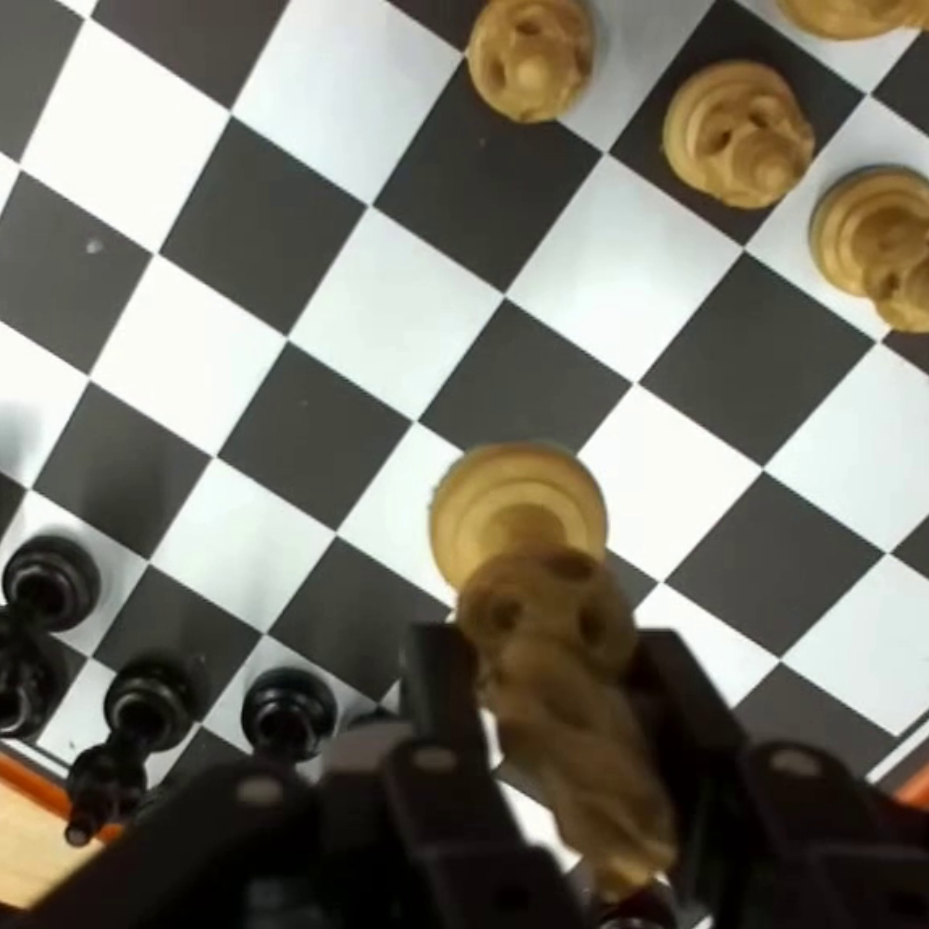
> open gripper how much for the dark square near (x=776, y=563)? Tell me briefly.
Something like 38 millimetres.
> How far off is the chess board near (x=159, y=248) from whoever took this picture? Tell me briefly.
Roughly 298 millimetres.
